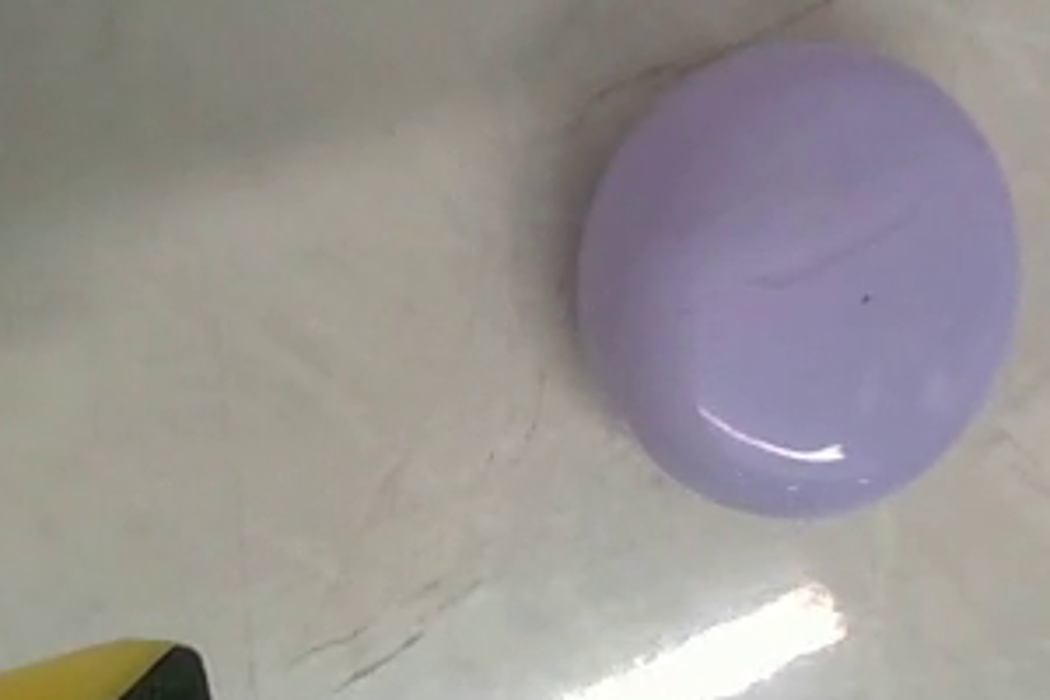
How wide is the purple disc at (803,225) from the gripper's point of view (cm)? 4.7
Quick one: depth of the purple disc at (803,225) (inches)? 5.2
